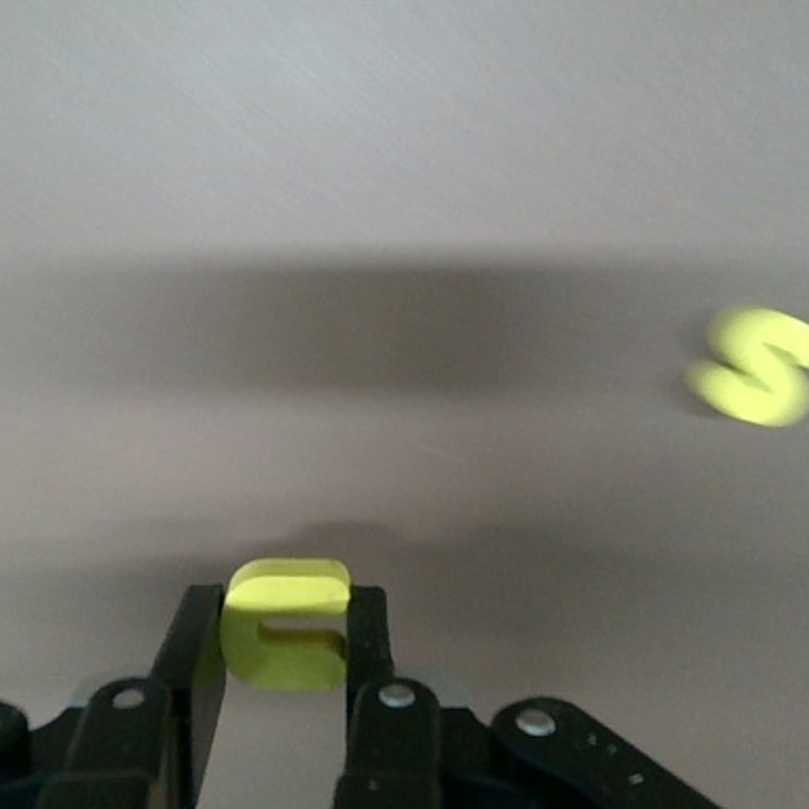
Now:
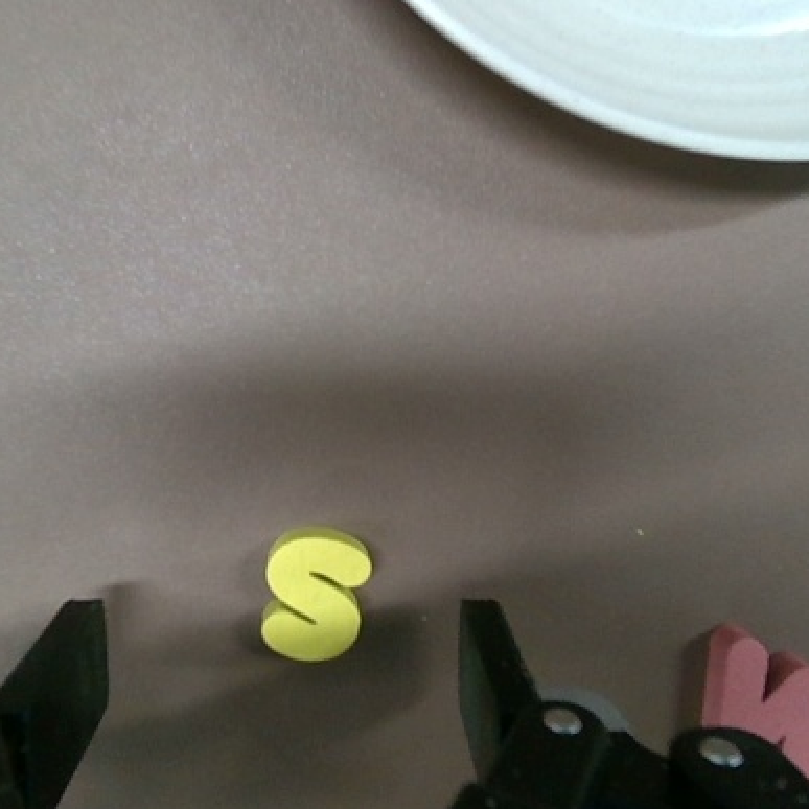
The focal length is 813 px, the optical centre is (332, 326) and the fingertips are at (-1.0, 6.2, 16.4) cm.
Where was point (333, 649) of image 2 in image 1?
[787, 417]
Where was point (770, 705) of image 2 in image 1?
out of view
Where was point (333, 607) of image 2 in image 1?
[792, 382]
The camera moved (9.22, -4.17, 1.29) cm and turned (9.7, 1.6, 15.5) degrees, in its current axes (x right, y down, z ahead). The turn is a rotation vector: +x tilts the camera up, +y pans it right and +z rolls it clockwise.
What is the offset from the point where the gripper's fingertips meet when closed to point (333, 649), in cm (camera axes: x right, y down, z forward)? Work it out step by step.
In image 1: (787, 417)
Lens distortion: small
Corrected for the turn = (787, 417) rotated by (-9.7, -1.6, -15.5) degrees = (793, 431)
Disparity in x = 793 − 333 = 460 px
Pixels from centre = 793 − 332 = 461 px
Depth = (focal length × move right − pixels from centre × move ahead) ÷ disparity = (813 × 9.22 − 461 × 1.29) ÷ 460 = (7495.86 − 594.69) ÷ 460 = 6901.17 ÷ 460 = 15.0 cm
Right of the camera = (x − centre x) × depth ÷ focal length = (333 − 332) × 15.0 ÷ 813 = 0.0 cm
Down from the camera = (y − centre y) × depth ÷ focal length = (649 − 326) × 15.0 ÷ 813 = 6.0 cm
From the fingertips = (right, down, depth) − fingertips = (0.0, 6.0, 15.0) − (-1.0, 6.2, 16.4) = (1.0, -0.2, -1.4) cm
Is that point where the fingertips would close? yes
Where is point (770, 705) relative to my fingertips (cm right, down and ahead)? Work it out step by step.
In image 1: out of view, so can't triangulate
Estimated depth ≈ 16.1 cm
Right of the camera ≈ 8.8 cm
Down from the camera ≈ 7.6 cm
From the fingertips = (right, down, depth) − fingertips = (8.8, 7.6, 16.1) − (-1.0, 6.2, 16.4) = (9.8, 1.4, -0.3) cm
Is that point where the fingertips would close? no
